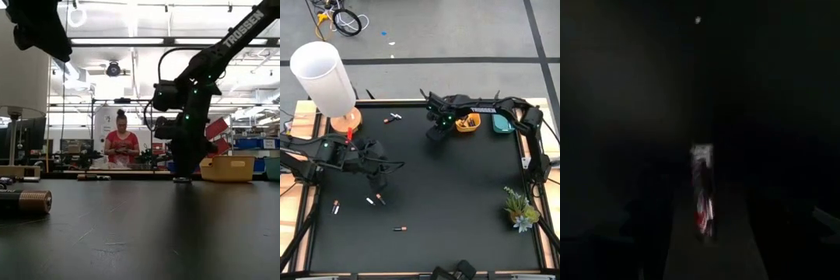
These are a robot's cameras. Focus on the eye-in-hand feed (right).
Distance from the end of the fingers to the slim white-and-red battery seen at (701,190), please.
8 mm
